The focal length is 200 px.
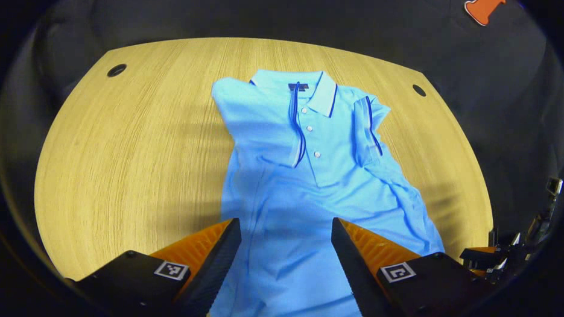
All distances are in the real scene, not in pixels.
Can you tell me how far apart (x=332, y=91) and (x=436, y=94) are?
476mm

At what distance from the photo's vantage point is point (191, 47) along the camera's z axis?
0.376m

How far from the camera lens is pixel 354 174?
0.272 m

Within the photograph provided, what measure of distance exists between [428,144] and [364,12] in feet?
1.296

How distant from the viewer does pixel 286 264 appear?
0.654 feet

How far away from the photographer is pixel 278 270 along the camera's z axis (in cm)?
19.4

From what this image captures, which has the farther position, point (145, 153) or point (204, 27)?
point (204, 27)

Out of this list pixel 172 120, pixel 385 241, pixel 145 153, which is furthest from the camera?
pixel 172 120

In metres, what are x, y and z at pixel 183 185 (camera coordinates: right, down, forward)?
(-0.128, 0.042, 0.228)

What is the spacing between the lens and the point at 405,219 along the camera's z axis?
0.243 metres

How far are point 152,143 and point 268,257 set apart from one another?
241 millimetres

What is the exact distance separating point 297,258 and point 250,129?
0.687ft

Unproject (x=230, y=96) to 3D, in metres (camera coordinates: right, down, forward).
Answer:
(-0.085, -0.113, 0.291)

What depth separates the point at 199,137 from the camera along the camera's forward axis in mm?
265

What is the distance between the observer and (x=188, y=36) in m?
0.375

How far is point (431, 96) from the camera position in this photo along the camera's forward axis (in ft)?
1.525

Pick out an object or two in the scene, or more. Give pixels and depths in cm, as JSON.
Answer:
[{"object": "pale wood-grain counter", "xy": [142, 150], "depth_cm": 23.6}, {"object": "blue shirt", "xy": [292, 193], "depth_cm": 24.3}]

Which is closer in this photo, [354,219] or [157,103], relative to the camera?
[354,219]
